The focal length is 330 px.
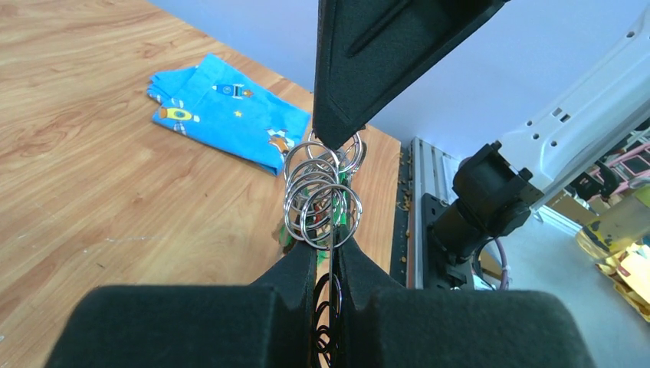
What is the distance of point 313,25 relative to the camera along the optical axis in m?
0.625

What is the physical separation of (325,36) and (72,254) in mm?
249

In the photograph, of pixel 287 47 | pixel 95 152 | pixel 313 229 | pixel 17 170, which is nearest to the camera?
pixel 313 229

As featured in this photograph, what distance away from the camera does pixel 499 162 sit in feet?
1.221

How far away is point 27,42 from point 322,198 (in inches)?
18.47

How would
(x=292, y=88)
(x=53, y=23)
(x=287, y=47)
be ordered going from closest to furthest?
(x=53, y=23) < (x=292, y=88) < (x=287, y=47)

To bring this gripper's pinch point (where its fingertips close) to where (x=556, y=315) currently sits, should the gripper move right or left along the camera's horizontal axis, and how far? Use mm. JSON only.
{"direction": "right", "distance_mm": 23}

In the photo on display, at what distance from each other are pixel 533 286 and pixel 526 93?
0.361 metres

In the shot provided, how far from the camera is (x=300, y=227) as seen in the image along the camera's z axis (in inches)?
4.76

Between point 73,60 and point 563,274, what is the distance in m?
0.792

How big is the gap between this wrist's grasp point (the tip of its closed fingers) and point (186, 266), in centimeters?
18.1

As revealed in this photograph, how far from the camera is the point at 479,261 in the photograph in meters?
0.470

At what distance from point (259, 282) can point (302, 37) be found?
0.640 metres

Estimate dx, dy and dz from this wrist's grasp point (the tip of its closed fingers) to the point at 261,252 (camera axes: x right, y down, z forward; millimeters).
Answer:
(-66, 45, 172)

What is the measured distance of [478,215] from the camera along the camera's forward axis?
380 millimetres

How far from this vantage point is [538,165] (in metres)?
0.340

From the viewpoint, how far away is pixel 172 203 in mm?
315

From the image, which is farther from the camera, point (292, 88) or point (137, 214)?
point (292, 88)

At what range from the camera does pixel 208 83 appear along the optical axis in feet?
1.525

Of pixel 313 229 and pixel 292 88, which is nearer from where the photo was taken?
pixel 313 229

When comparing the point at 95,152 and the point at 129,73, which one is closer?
the point at 95,152

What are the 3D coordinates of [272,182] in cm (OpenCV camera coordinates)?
(-7.0, -0.5, 40.1)

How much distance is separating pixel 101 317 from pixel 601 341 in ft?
2.080

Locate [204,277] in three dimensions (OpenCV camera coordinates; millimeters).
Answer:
(-106, 76, 276)

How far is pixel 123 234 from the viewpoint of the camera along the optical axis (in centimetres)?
27.1

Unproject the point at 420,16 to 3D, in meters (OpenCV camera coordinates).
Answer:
(0.033, -0.062, 0.120)

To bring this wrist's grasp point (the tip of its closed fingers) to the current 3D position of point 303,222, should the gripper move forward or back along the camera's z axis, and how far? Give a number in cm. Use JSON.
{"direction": "back", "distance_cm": 2.9}
